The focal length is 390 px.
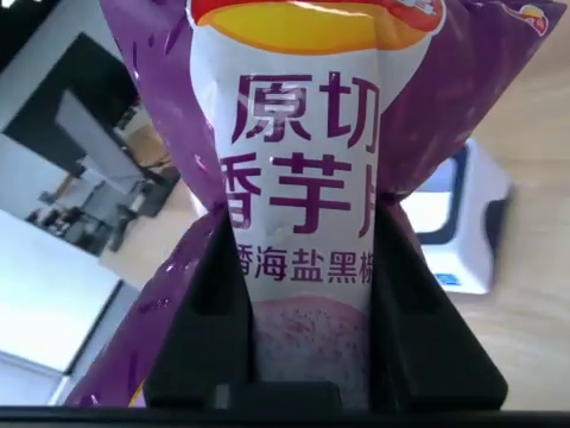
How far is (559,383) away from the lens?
0.237m

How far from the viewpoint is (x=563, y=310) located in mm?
257

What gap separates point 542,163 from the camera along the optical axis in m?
0.327

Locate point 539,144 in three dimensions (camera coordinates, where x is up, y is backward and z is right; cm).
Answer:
(6.0, -33.9, 21.9)

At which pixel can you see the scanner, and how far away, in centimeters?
[466,232], 29.7 centimeters

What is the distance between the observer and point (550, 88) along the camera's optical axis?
1.192ft

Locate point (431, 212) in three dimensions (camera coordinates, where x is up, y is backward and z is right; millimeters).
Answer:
(1, -317, 118)

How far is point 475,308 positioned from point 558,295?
2.12 inches

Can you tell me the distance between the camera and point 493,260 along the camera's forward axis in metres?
0.307

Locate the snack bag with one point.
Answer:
[304,178]

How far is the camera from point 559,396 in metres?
0.234

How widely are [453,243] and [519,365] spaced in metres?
0.089

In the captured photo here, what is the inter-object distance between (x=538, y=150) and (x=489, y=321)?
0.517 feet

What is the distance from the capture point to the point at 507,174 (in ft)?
1.120

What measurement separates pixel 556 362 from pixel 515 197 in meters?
0.133

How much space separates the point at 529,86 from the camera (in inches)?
14.95
